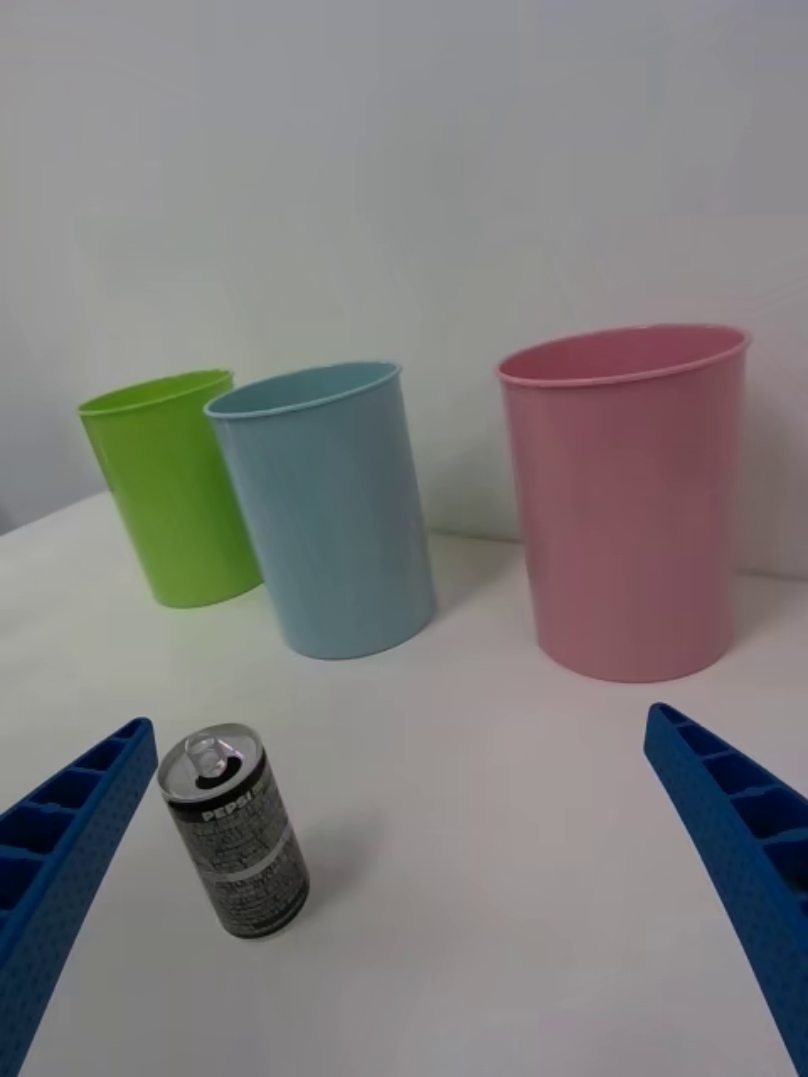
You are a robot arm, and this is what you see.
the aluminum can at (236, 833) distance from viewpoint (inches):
12.4
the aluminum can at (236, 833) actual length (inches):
4.5
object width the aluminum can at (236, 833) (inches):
2.0
